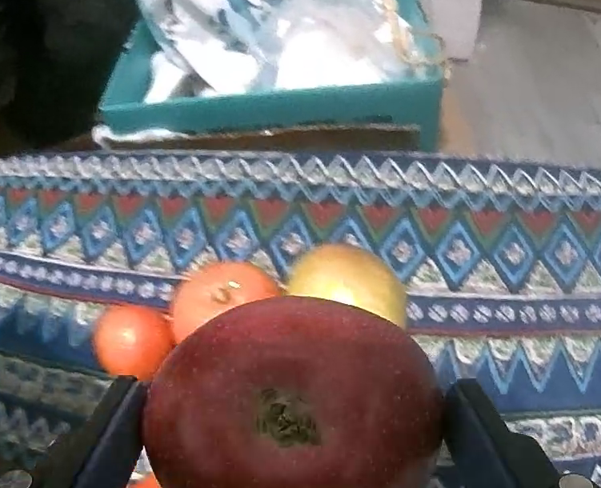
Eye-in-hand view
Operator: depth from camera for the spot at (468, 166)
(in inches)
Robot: 12.7 in
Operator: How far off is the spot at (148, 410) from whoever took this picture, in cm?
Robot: 10.1 cm
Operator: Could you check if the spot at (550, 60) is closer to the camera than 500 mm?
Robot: no
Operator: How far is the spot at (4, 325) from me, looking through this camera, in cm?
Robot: 29.8 cm
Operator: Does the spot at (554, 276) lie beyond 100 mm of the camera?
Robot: yes
